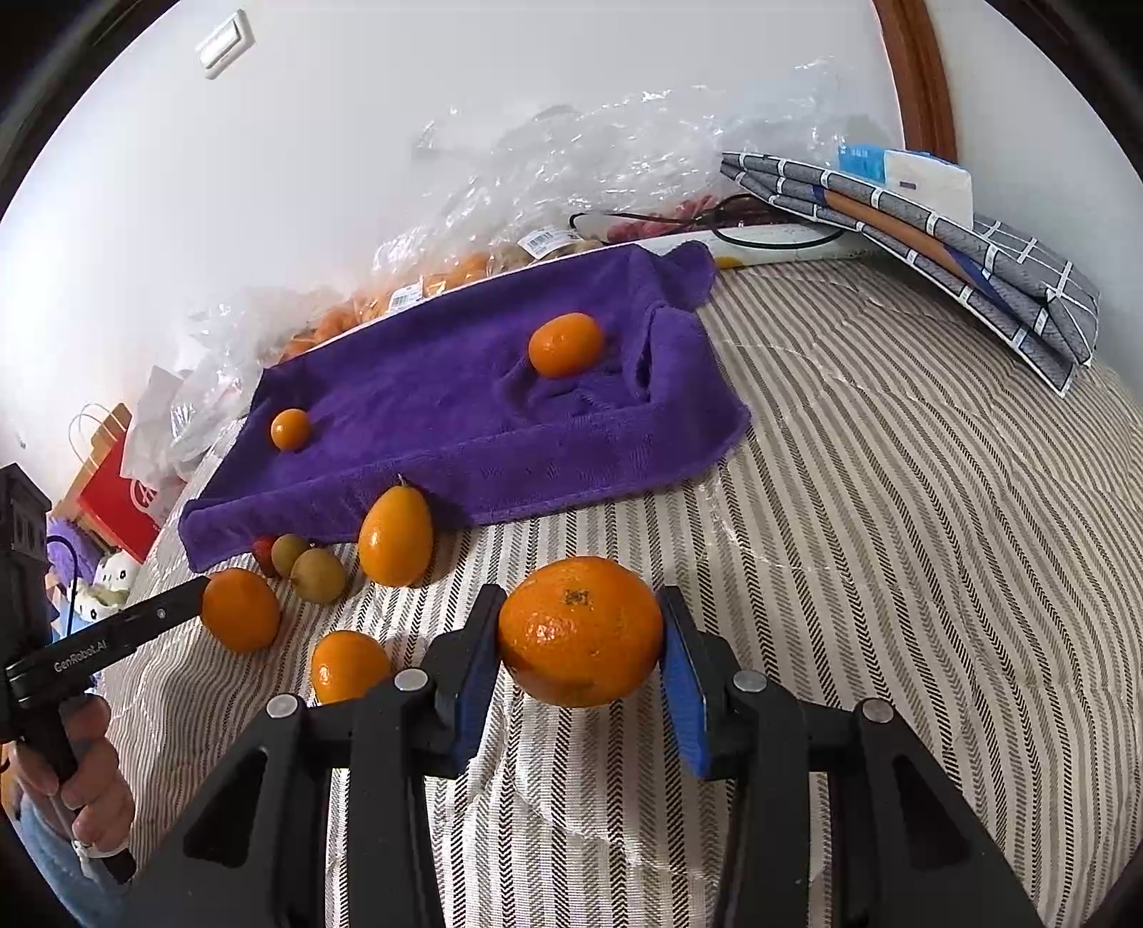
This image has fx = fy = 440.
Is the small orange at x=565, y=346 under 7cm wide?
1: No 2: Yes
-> 2
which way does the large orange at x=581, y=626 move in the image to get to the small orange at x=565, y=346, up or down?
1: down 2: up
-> 2
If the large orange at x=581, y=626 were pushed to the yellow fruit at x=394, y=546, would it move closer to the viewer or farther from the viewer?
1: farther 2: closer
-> 1
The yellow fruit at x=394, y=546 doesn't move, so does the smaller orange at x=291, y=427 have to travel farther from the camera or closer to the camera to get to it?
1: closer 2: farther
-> 1
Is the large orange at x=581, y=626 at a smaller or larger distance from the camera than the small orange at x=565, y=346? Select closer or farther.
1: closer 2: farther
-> 1
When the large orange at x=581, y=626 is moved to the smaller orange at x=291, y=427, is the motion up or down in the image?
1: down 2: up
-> 2
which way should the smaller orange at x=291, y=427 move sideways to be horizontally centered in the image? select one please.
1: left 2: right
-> 2
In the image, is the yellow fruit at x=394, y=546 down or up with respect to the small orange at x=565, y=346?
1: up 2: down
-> 2
